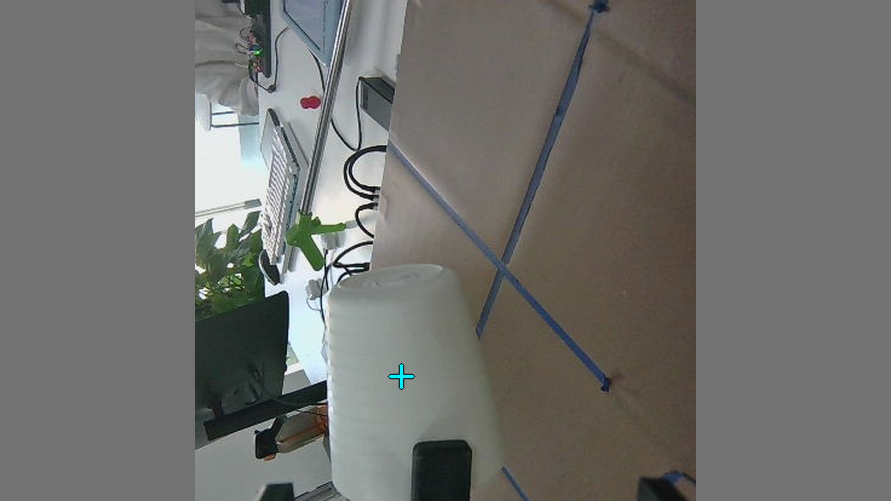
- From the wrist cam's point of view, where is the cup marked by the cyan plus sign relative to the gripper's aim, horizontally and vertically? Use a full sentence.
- Pointing the fingers straight at the cup marked by the cyan plus sign calls for a shift of 0.020 m left and 0.019 m up.
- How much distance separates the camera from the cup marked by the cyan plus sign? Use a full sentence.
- The distance from the camera to the cup marked by the cyan plus sign comes out to 0.211 m.
